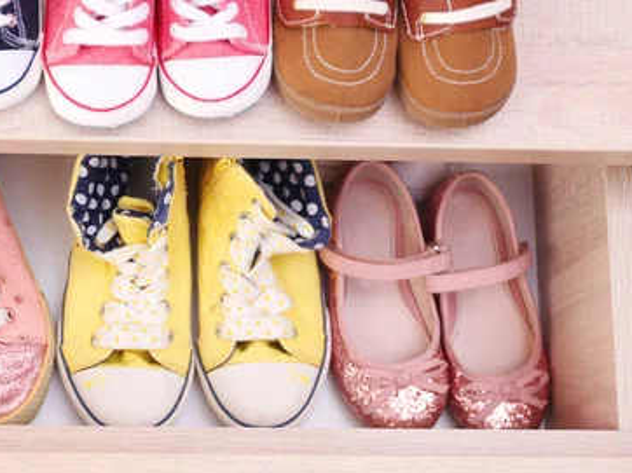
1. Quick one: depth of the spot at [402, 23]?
Roughly 86.9 cm.
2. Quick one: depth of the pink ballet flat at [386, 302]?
Roughly 103.7 cm.
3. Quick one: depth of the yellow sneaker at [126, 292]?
Roughly 98.0 cm.
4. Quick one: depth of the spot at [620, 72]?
Roughly 86.4 cm.
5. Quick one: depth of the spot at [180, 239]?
Roughly 101.3 cm.
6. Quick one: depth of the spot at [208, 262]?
Roughly 100.6 cm.
